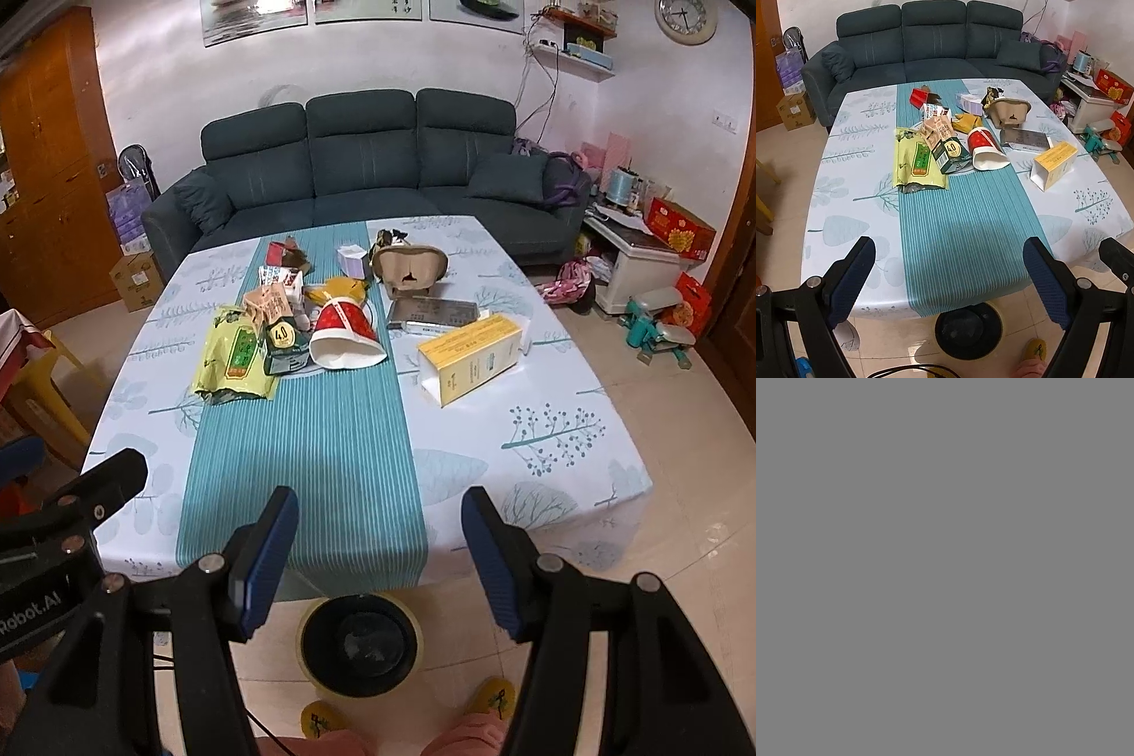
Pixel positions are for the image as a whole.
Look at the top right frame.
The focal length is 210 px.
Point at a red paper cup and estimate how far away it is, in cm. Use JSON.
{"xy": [987, 151], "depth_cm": 35.5}
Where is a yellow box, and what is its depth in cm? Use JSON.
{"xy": [1055, 164], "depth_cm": 34.3}
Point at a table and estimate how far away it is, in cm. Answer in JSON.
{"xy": [845, 171], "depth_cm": 38.7}
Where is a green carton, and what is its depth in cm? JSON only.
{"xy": [951, 154], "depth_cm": 36.6}
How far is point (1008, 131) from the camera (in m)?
0.451
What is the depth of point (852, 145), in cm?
43.8
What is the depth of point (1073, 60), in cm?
154.8
